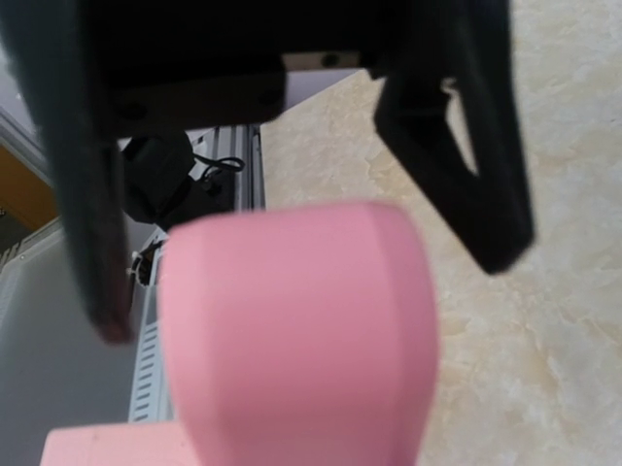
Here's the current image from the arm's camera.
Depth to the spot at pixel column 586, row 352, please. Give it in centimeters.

27.2 cm.

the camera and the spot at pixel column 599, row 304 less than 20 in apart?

Yes.

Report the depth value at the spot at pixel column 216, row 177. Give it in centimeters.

59.5 cm.

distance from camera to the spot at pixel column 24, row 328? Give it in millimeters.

654 mm.

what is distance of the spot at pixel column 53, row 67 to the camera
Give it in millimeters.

79 mm.

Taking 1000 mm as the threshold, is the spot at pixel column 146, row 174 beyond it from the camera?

No.

